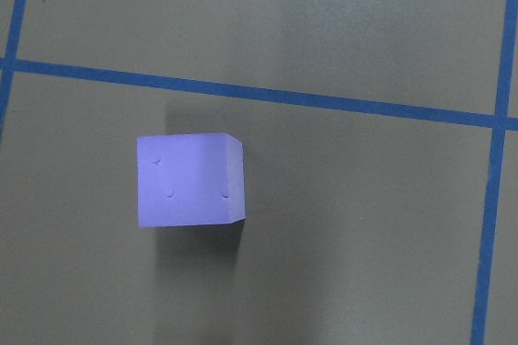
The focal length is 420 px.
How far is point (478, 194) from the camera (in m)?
0.328
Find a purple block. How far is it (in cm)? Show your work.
Location: (190, 173)
Edges: (188, 134), (192, 224)
Apparent size = √((192 − 188)² + (224 − 134)²) = 90 px
Real size ≈ 5.9 cm
Distance from the camera = focal length × real size ÷ apparent size = 420 × 5.9 ÷ 90 = 27.5 cm
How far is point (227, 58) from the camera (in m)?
0.346
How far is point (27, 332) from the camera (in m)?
0.339
